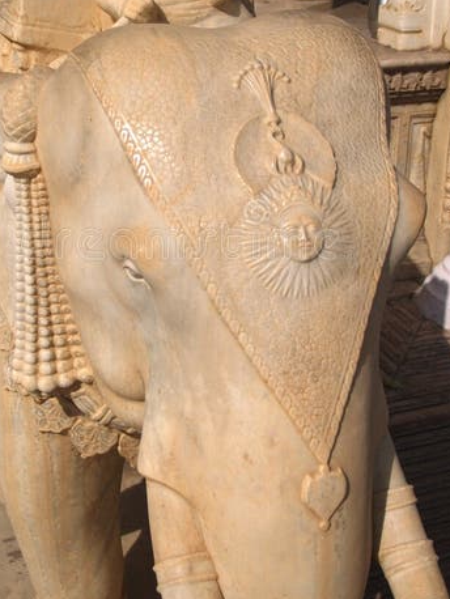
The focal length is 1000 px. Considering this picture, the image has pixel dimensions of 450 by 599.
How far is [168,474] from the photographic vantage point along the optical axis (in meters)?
1.36

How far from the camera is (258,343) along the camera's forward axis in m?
1.25

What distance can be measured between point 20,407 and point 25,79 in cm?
66

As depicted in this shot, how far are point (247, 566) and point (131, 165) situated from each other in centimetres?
54

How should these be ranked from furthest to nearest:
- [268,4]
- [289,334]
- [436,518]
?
[268,4]
[436,518]
[289,334]

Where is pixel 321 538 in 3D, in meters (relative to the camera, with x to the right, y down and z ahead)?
(0.12, 0.30, 1.30)

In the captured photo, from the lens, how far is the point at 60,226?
1459mm

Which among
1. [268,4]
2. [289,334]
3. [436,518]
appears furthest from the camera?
[268,4]

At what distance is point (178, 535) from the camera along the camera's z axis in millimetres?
1373

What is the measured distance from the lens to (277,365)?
1252 millimetres

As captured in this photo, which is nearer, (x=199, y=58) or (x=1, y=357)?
(x=199, y=58)

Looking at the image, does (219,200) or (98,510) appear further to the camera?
(98,510)

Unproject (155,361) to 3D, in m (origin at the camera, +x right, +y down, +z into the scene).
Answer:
(-0.10, 0.09, 1.39)

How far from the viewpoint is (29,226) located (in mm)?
1515

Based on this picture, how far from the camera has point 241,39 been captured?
1399mm

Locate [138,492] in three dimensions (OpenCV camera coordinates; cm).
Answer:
(-26, 56, 297)

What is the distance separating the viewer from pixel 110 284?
1.40 meters

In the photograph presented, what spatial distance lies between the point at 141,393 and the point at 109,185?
0.32 metres

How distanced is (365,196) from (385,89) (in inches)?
9.4

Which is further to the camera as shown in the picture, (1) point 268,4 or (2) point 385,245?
(1) point 268,4

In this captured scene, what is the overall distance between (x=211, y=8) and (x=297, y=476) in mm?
981

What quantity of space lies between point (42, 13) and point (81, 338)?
0.72 m

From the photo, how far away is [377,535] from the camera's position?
4.90 ft
